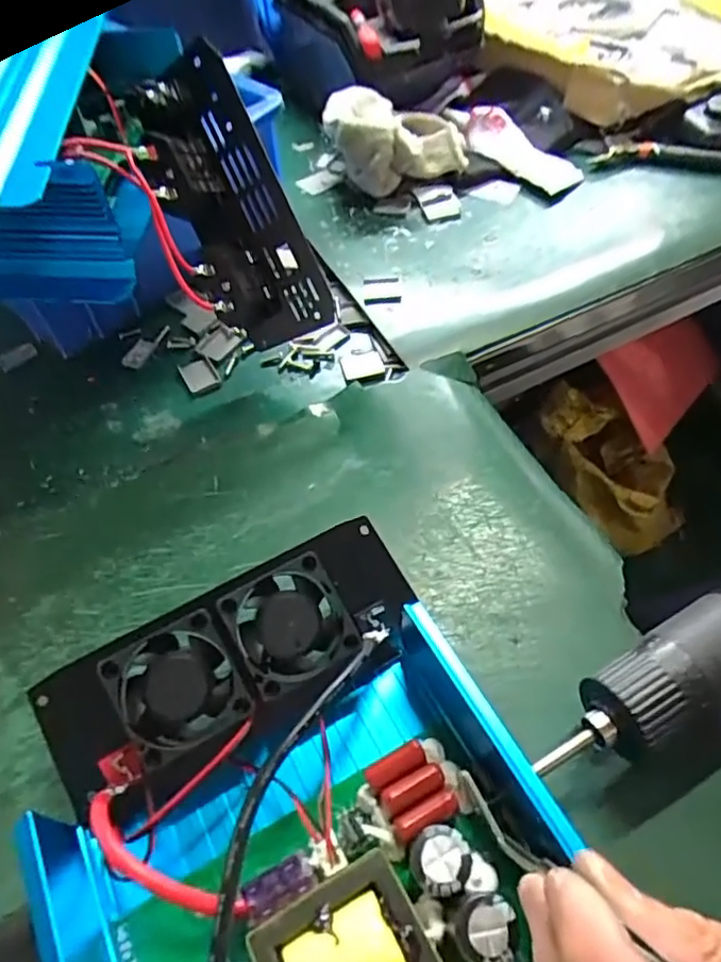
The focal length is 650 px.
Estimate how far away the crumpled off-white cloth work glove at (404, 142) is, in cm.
45.0
